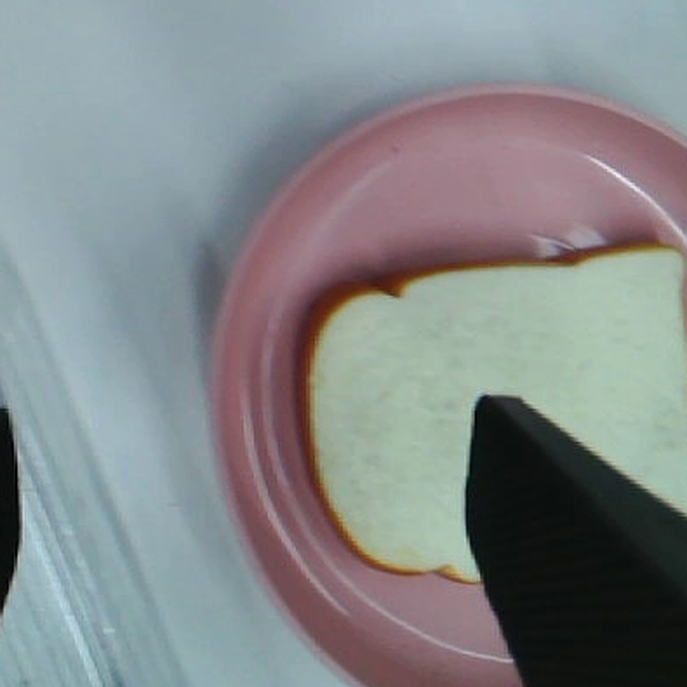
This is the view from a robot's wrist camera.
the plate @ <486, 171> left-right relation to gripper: Right.
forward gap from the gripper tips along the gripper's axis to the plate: 18.9 cm.
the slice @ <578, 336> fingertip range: 19.8 cm.
